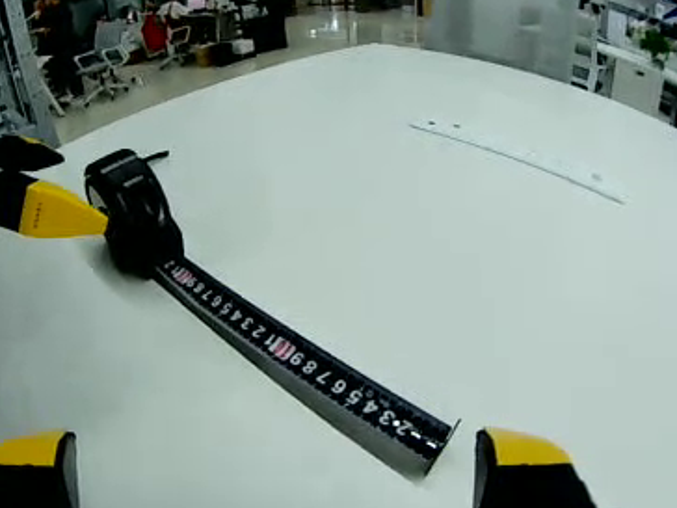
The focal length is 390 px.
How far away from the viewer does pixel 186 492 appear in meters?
0.152

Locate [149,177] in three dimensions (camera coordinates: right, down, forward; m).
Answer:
(-0.131, -0.054, 0.250)

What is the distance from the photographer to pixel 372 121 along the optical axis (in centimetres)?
51.1

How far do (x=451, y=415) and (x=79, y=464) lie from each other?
19.9cm

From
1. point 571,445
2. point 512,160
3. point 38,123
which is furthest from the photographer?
point 38,123

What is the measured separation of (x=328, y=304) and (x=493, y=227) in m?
0.164

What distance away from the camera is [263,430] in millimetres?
182

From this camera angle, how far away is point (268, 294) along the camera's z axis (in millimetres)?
259

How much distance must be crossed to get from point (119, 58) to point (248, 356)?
176.77 inches

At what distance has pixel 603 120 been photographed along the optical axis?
59.6cm

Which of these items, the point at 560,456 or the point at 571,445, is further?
the point at 571,445

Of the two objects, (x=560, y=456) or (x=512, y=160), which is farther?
(x=512, y=160)

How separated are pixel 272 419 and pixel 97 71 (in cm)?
460.7

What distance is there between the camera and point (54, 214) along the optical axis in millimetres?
158

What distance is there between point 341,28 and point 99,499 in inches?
221.61

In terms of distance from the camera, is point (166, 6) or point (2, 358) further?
point (166, 6)

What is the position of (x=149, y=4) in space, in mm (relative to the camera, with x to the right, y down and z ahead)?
(-2485, -3505, 4201)

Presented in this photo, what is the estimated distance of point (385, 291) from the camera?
0.261m

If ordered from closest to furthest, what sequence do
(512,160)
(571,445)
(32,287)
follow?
(571,445), (32,287), (512,160)

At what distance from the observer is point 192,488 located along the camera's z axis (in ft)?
0.504

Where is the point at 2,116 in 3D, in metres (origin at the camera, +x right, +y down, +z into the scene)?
(-1.096, -0.470, 0.894)

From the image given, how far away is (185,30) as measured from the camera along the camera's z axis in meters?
4.125

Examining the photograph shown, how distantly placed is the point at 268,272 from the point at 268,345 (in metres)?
0.074
